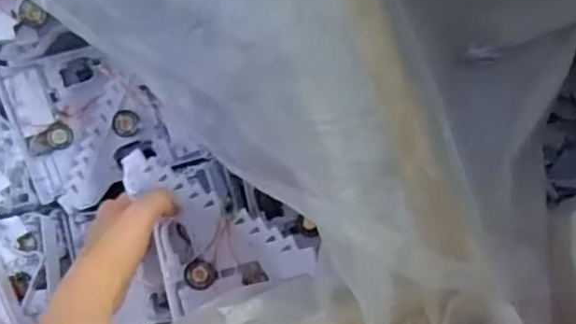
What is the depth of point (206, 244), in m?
0.557
